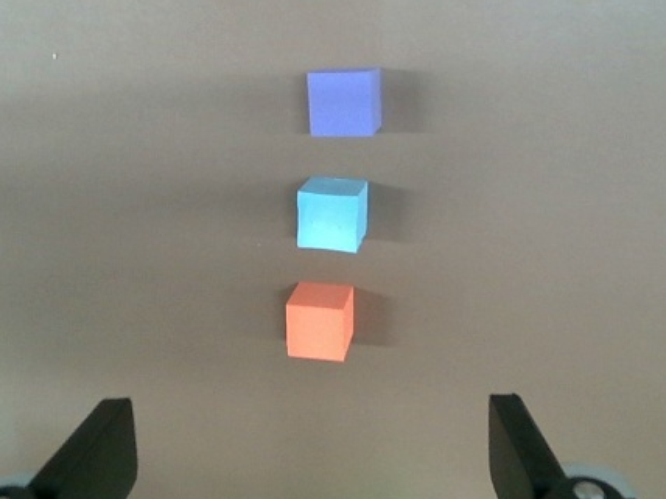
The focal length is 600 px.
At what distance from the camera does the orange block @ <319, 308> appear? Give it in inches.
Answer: 24.7 inches
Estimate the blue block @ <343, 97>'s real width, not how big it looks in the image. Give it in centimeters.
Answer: 6.8 centimeters
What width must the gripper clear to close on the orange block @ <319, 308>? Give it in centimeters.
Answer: 7.1 centimeters
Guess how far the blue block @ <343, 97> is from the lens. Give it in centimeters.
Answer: 56.7 centimeters
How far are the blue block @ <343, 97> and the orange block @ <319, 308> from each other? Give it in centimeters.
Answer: 22.1 centimeters
